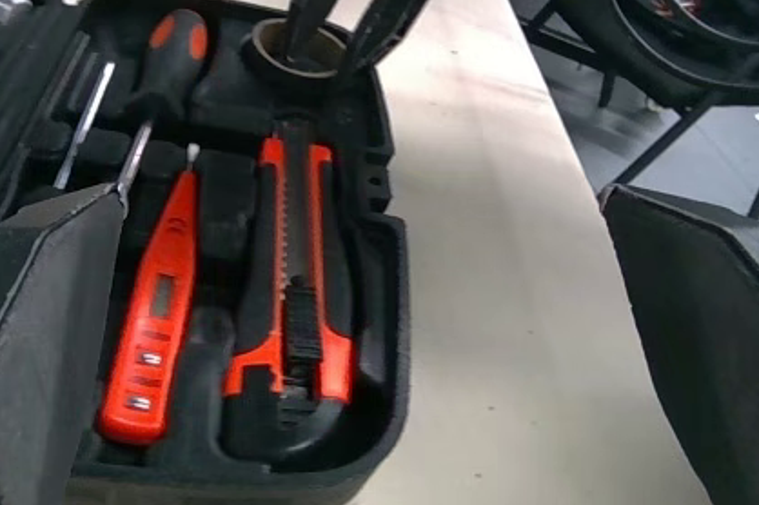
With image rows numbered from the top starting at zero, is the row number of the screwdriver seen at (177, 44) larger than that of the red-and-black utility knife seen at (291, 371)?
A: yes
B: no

B

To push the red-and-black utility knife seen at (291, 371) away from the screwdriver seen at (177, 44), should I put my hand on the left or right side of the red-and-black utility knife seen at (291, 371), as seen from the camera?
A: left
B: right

A

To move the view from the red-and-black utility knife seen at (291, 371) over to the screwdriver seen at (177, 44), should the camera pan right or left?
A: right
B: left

B

